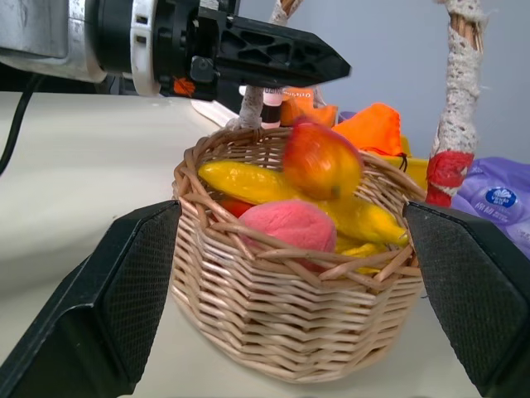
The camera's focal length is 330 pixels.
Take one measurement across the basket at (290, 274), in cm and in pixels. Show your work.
Actual span: about 19.0 cm
Edge pixels: (177, 167), (379, 359)
Span in the image = sqrt((379 - 177)^2 + (359 - 167)^2) = 279 px
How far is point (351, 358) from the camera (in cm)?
19.8
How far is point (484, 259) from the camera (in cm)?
6.6
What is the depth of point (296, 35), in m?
0.164
